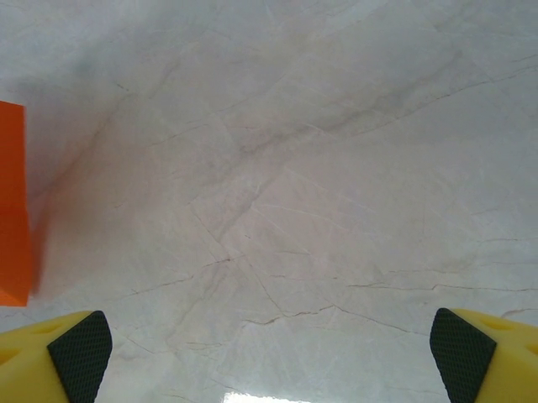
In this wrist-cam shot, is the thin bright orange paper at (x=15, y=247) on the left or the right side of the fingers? left
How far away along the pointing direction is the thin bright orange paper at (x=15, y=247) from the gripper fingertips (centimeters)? 21.1
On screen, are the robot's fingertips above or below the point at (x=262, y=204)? below
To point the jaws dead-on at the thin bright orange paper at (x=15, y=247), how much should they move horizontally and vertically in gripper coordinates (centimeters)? left 25.8, down 11.6
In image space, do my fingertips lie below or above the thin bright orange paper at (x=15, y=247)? below
